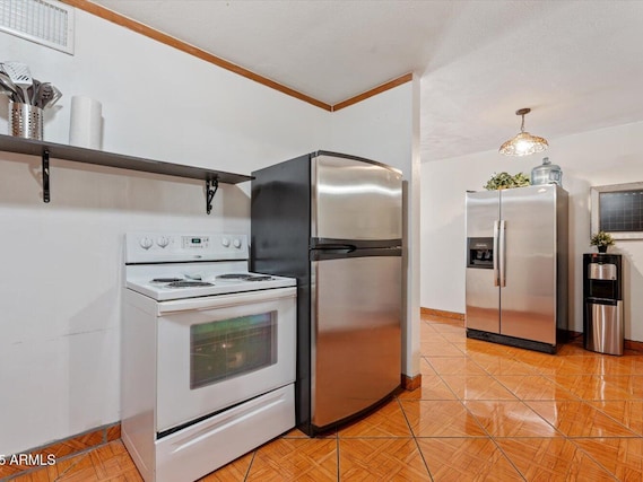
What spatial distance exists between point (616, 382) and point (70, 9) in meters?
4.45

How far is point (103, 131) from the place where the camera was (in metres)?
1.81

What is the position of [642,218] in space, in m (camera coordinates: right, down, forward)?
(3.35, -0.24, 3.20)

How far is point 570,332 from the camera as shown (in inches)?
143

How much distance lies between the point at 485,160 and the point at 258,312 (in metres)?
4.04

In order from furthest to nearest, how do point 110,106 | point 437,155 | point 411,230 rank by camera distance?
point 437,155 → point 411,230 → point 110,106

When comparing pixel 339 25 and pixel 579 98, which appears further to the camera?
pixel 579 98

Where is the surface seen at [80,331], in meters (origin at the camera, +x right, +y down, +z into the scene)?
(-1.27, 0.48, 1.74)

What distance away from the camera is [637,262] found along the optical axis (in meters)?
3.23

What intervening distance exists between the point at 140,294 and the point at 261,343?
65 cm

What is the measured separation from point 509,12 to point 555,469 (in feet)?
8.00

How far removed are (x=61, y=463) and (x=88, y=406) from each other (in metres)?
0.26

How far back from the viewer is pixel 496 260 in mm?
3472

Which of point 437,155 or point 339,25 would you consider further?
point 437,155

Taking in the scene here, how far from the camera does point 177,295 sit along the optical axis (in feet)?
4.61

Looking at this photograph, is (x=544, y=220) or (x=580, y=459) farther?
(x=544, y=220)

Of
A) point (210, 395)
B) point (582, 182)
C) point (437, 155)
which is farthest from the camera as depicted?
point (437, 155)

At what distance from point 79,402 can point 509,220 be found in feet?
12.7

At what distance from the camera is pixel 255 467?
1597mm

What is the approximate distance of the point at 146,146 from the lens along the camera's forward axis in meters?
1.96

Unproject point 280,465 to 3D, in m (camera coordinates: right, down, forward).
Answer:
(-0.20, 1.13, 1.61)

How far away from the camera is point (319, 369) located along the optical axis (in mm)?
1815

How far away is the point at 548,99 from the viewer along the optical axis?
282cm
